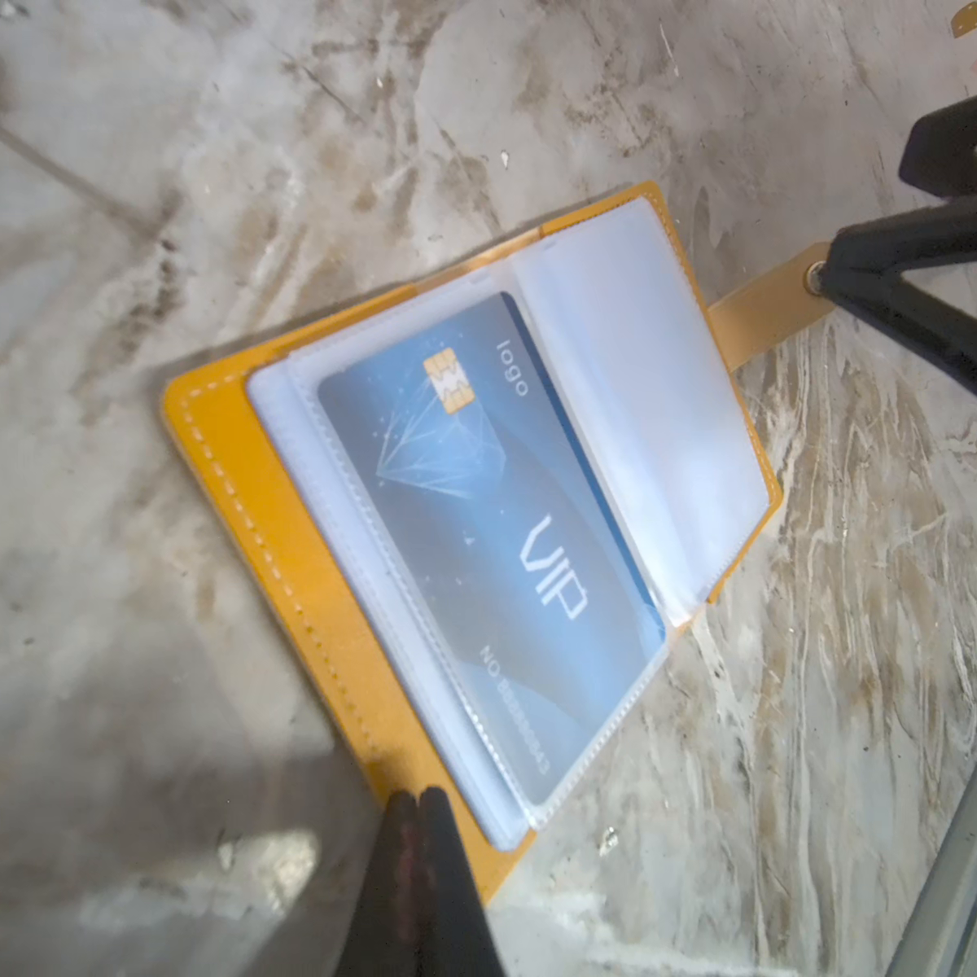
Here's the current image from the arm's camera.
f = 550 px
Relative to the jaws and in their own frame, the VIP card at [489, 541] is 2 cm right, 3 cm up and 3 cm forward.
